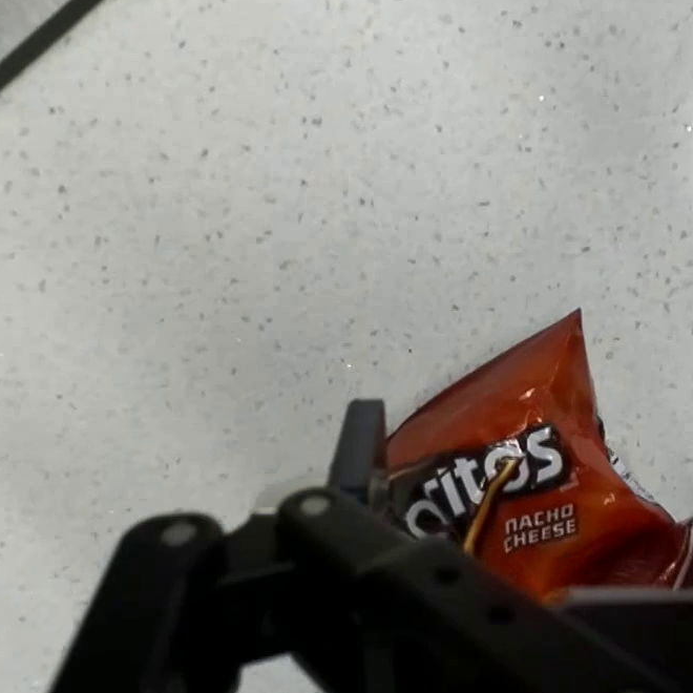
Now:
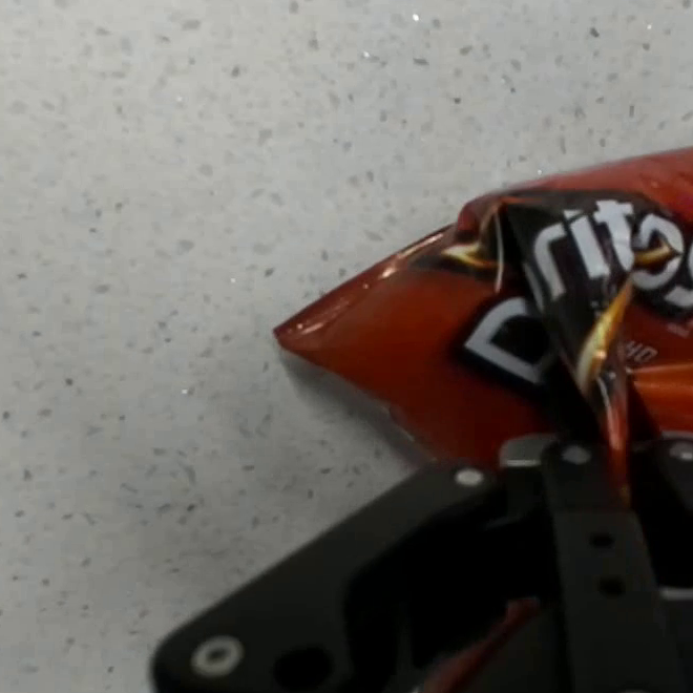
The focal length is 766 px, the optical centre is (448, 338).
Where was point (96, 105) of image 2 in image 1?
[153, 404]
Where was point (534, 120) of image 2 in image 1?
[428, 366]
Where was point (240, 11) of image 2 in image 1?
[229, 335]
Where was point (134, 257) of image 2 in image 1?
[193, 488]
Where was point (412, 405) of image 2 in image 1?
hidden
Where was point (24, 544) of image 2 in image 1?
hidden
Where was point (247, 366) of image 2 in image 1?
hidden
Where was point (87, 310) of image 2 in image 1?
hidden
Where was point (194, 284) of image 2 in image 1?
[233, 498]
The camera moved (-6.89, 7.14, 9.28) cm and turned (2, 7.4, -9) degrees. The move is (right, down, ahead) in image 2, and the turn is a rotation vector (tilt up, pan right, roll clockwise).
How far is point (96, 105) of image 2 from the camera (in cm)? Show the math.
Match in image 1: (153, 404)
Lens distortion: small
With the camera's turn undone = (153, 404) rotated by (-2, -7.4, 9) degrees = (23, 378)
Disparity in y = 378 − 105 = 273 px
Pixels from centre = 378 − 338 = 40 px
Depth = (focal length × move down − pixels from centre × move ahead) ÷ disparity = (766 × 7.14 − 40 × 9.28) ÷ 273 = (5469.24 − 371.2) ÷ 273 = 5098.04 ÷ 273 = 18.7 cm
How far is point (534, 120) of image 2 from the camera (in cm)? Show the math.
Match in image 1: (428, 366)
Lens distortion: small
With the camera's turn undone = (428, 366) rotated by (-2, -7.4, 9) degrees = (322, 382)
Disparity in y = 382 − 120 = 262 px
Pixels from centre = 382 − 338 = 44 px
Depth = (focal length × move down − pixels from centre × move ahead) ÷ disparity = (766 × 7.14 − 44 × 9.28) ÷ 262 = (5469.24 − 408.32) ÷ 262 = 5060.92 ÷ 262 = 19.3 cm
